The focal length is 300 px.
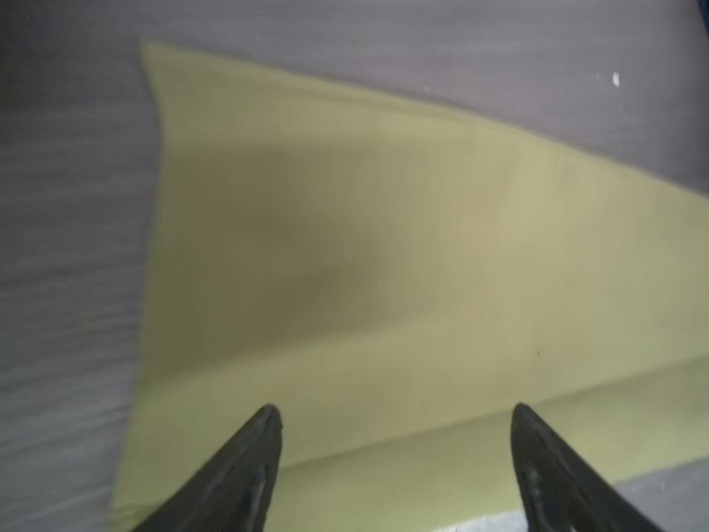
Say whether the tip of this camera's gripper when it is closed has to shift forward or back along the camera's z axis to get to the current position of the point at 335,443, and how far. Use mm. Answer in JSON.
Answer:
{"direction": "forward", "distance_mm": 68}

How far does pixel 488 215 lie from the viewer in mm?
188

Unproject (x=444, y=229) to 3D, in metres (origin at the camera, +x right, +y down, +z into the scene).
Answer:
(0.059, -0.022, 0.183)

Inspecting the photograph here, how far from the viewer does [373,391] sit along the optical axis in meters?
0.17

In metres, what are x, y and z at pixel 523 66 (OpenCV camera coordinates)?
(0.130, -0.143, 0.209)

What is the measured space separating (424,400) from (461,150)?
0.15m

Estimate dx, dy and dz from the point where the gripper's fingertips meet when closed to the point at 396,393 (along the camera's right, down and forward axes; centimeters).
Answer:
(1.4, 2.0, 7.4)

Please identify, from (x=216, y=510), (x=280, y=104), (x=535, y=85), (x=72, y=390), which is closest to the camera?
(x=216, y=510)

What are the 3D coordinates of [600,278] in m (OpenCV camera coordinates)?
(0.178, 0.009, 0.193)

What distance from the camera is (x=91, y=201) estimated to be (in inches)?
6.44

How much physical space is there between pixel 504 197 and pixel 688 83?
0.786ft

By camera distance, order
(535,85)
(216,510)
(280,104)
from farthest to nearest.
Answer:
(535,85) > (280,104) > (216,510)

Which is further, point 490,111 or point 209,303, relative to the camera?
point 490,111

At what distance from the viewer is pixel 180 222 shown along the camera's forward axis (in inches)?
6.58

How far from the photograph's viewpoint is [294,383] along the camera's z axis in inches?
6.46

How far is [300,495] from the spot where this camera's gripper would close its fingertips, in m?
0.10

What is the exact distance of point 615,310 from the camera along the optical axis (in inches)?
7.55

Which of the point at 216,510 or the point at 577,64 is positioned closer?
the point at 216,510

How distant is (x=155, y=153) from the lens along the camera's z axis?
0.557ft

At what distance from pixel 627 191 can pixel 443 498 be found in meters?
0.24

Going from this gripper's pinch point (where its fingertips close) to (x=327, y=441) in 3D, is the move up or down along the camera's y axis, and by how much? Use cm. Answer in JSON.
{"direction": "down", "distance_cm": 3.9}

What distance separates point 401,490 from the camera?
164mm

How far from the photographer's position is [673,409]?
0.620 ft

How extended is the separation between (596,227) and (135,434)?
299mm

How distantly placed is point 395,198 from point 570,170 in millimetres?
140

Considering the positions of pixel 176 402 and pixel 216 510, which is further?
pixel 176 402

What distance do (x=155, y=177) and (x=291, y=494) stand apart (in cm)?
16.7
